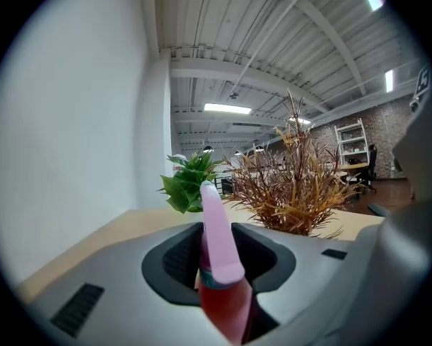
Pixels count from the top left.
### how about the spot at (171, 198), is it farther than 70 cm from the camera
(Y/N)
N

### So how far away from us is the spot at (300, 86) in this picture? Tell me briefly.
Somewhere near 179.2 cm.

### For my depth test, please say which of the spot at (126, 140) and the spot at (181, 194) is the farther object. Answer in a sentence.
The spot at (126, 140), it's more distant.

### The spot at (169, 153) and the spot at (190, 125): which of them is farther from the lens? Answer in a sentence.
That's the spot at (190, 125).

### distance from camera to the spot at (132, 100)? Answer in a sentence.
It's 64.3 cm away.

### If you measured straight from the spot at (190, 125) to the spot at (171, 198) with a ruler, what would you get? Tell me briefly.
Somewhere around 363.2 cm.

